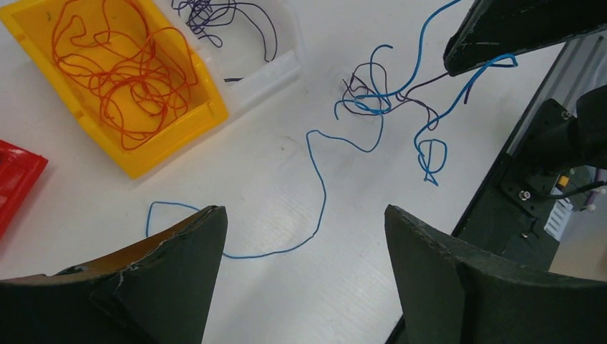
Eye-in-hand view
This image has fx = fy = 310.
The TCP must translate sideways to align with the yellow bin at (30, 17), by 25 centimeters to the left.
